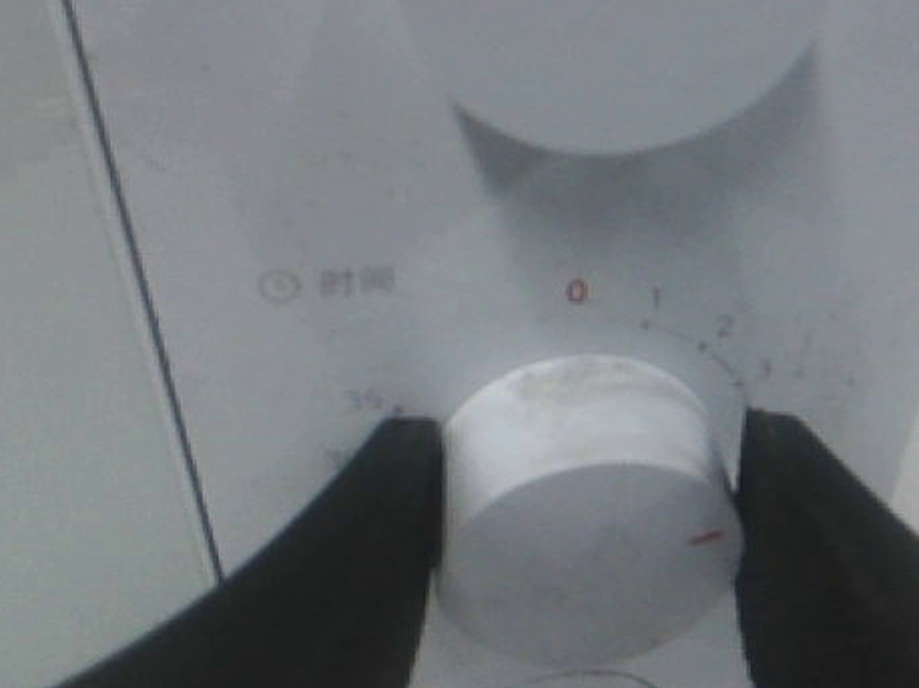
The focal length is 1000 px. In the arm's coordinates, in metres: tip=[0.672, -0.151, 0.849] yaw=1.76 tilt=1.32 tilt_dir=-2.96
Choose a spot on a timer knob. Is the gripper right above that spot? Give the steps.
Timer knob: at (580, 478)
Where the gripper would land: (586, 487)
Gap right in the image ≈ -0.001 m
Gap up in the image ≈ -0.007 m
Image right, in the arm's axes = (cos(yaw), sin(yaw)) = (cos(1.76), sin(1.76)) = (-0.188, 0.982)
Image up, in the arm's axes = (-sin(yaw), cos(yaw)) = (-0.982, -0.188)
Move = gap right * image right + gap up * image up = -0.001 * (-0.188, 0.982) + (-0.007) * (-0.982, -0.188) = (0.007, 0.000) m
New position = tip + move = (0.672, -0.151) + (0.007, 0.000) = (0.679, -0.151) m
Length of the move = sqrt(0.007^2 + 0.000^2) = 0.007 m
Lined up (within 0.02 m)? 0.007 < 0.02, so yes
